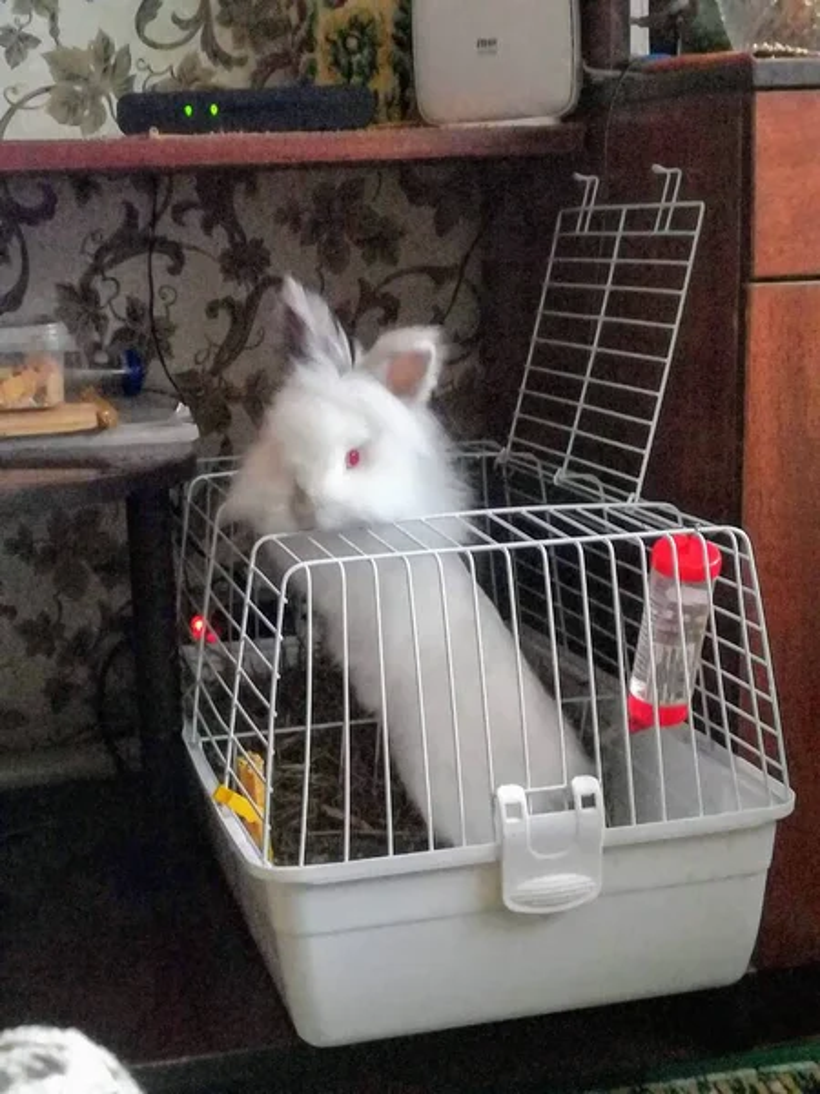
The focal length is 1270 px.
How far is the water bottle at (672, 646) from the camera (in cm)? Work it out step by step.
Edges: (691, 533), (658, 727)
True span ≈ 15.5 cm
Span in pixels = √((691 − 658)² + (727 − 533)²) = 197 px
Depth = focal length × true span / span in pixels = 1270 × 15.5 / 197 = 99.9 cm
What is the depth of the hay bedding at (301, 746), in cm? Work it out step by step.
Edges: (232, 664), (329, 863)
True span ≈ 20.3 cm
Span in pixels = √((329 − 232)² + (863 − 664)²) = 221 px
Depth = focal length × true span / span in pixels = 1270 × 20.3 / 221 = 116.7 cm
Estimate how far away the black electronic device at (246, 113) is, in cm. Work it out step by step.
Edges: (116, 113), (376, 107)
True span ≈ 24.5 cm
Span in pixels = √((376 − 116)² + (113 − 107)²) = 260 px
Depth = focal length × true span / span in pixels = 1270 × 24.5 / 260 = 119.7 cm
